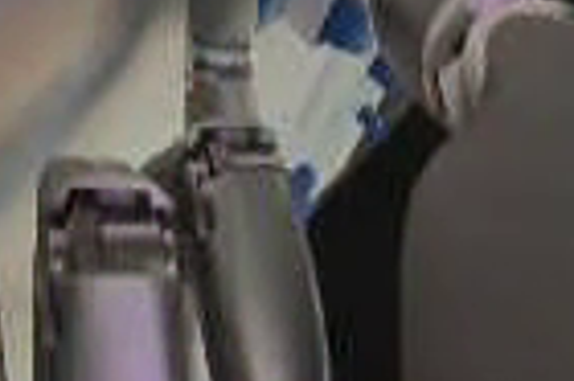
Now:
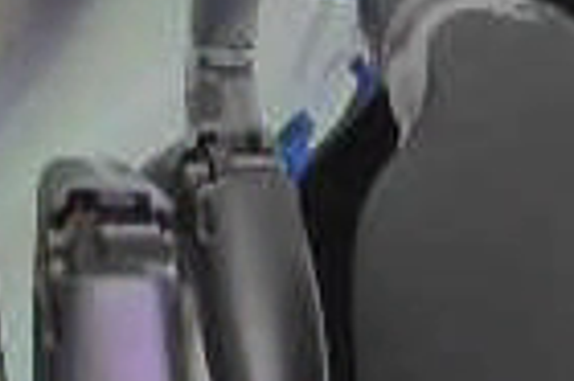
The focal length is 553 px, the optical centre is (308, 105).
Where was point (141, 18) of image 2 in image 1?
[130, 71]
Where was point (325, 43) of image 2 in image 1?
[332, 96]
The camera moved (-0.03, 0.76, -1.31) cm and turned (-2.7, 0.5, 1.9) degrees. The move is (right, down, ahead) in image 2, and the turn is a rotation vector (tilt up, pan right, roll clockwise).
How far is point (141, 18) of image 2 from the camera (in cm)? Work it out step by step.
In image 1: (130, 71)
Lens distortion: too large to triangulate
Depth by eye ~ 14.8 cm
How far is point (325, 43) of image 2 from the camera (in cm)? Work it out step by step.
In image 1: (332, 96)
Lens distortion: too large to triangulate
Depth by eye ~ 31.1 cm
